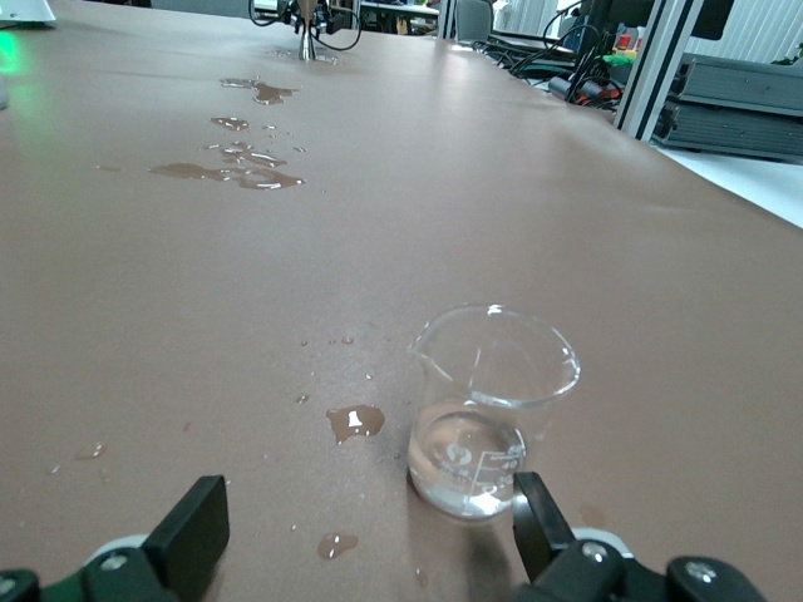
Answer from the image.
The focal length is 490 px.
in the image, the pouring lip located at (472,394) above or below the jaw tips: above
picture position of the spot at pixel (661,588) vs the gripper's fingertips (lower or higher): lower
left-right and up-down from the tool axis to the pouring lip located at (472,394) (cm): 3.7 to the right and 2.3 up
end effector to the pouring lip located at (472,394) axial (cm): 2.0
